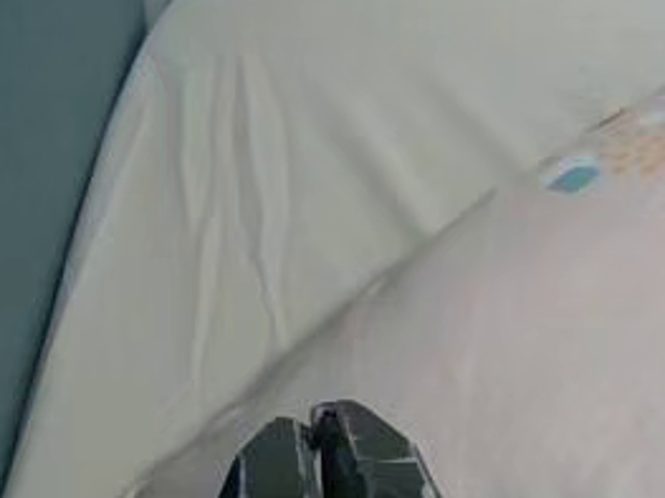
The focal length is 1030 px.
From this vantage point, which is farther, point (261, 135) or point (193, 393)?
point (261, 135)

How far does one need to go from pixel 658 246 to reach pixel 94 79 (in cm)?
42.7

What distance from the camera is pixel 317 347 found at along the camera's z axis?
0.486m

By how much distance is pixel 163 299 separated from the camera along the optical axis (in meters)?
0.641

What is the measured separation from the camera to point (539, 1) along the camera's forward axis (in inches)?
34.55

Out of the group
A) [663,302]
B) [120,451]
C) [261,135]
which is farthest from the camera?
[261,135]

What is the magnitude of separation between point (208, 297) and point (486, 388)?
270 millimetres

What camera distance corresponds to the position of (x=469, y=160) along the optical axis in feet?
2.403

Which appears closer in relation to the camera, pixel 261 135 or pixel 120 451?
pixel 120 451

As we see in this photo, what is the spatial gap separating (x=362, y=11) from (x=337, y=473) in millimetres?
816

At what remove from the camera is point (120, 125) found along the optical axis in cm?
77.5

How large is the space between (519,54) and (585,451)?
0.502 metres

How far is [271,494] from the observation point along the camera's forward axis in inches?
3.34

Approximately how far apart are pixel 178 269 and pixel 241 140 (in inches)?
5.57

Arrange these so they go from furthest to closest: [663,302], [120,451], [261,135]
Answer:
[261,135], [120,451], [663,302]

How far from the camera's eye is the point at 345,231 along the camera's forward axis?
26.87 inches

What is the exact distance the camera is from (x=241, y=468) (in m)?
0.089

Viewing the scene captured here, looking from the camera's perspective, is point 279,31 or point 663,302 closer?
point 663,302

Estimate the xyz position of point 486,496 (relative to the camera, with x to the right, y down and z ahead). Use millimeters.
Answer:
(56, 92, 377)

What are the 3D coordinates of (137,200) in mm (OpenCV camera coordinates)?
(-137, -33, 714)

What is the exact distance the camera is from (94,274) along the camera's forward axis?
2.151 ft

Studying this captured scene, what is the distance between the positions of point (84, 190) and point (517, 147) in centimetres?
30.5

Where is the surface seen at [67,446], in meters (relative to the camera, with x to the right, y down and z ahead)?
(-0.148, 0.109, 0.551)
